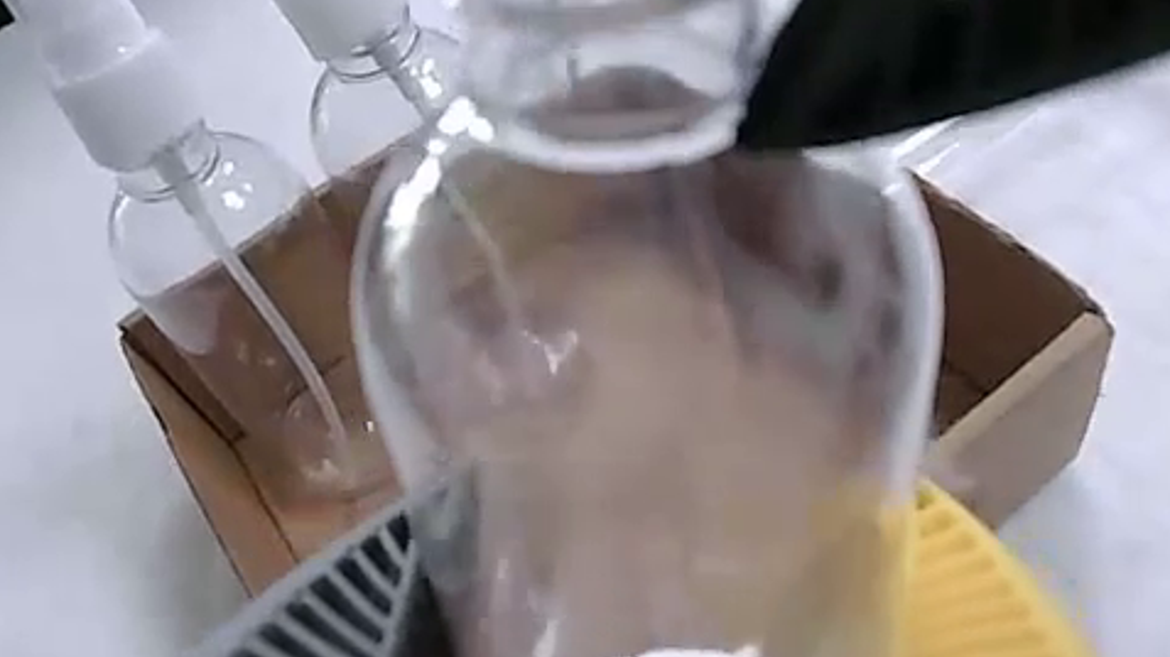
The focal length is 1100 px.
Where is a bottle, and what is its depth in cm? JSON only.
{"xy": [214, 216], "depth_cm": 22.0}
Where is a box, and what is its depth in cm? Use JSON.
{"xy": [994, 356], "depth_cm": 25.1}
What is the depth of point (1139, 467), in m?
0.244
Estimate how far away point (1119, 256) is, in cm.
28.1
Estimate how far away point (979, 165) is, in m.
0.311
